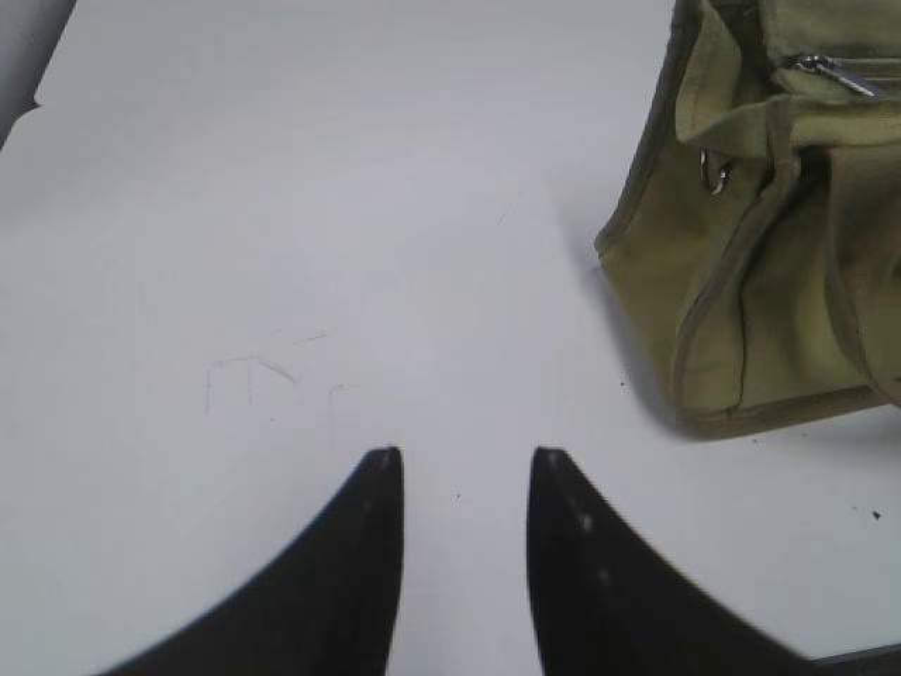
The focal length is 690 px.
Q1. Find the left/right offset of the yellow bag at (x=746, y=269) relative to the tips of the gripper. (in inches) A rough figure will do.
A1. right: 5 in

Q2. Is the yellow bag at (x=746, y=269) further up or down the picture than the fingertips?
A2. up

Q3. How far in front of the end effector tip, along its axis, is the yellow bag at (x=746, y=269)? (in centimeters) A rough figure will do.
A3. approx. 21 cm

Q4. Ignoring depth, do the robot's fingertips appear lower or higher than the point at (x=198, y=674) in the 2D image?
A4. higher

